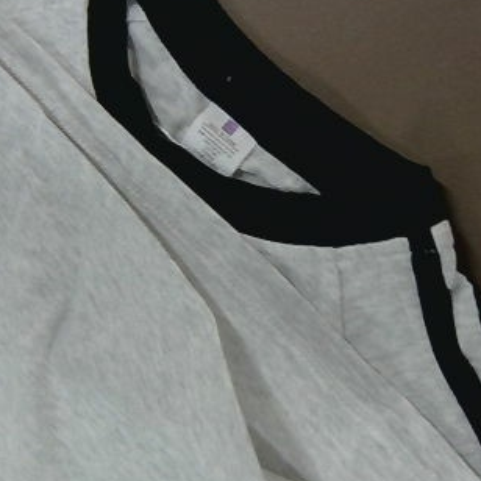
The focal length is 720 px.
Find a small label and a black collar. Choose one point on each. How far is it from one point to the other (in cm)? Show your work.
Small label: at (222, 133), depth ≈ 29.2 cm
Black collar: at (264, 189), depth ≈ 28.9 cm
Difference across the image ≈ 2.9 cm
Depth difference = 29.2 − 28.9 = 0.3 cm
Distance = √(difference across the image² + depth difference²) = √(2.9² + 0.3²) = 2.9 cm
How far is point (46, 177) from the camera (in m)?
0.318
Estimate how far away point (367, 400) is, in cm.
28.1
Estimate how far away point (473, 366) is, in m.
0.266
